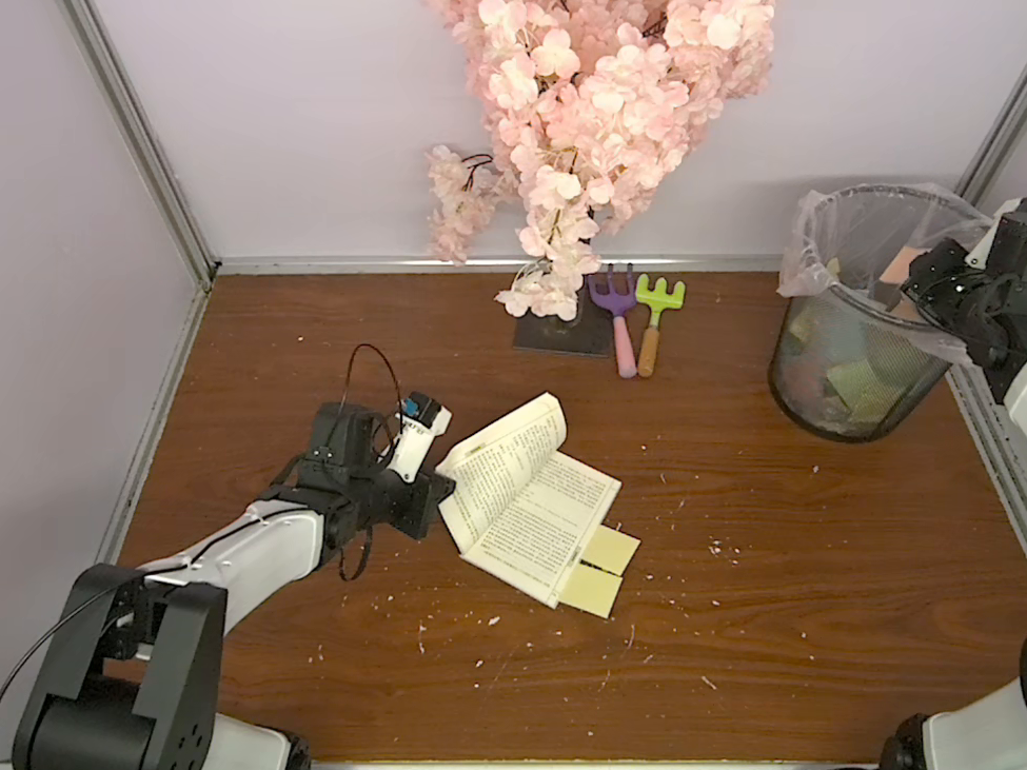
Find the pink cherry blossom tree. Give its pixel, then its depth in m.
(578, 70), 0.674 m
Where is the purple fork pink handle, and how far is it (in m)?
(614, 300), 1.184 m
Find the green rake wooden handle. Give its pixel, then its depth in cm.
(657, 297), 119.6 cm
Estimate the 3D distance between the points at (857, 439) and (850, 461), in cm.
3.1
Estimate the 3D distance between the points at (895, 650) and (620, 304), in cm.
57.9
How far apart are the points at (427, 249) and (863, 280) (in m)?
0.605
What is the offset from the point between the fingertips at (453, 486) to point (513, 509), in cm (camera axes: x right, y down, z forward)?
7.2, 3.6, 3.5
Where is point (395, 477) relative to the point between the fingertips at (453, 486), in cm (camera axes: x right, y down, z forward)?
-5.3, -2.9, -9.9
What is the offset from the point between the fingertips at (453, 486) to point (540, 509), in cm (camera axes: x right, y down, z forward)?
10.6, 3.6, 3.7
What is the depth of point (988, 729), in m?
0.568
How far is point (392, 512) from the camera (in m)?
0.806
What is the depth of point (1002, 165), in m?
1.079
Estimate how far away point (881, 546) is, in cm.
92.0
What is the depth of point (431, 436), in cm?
83.9
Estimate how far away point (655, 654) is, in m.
0.851
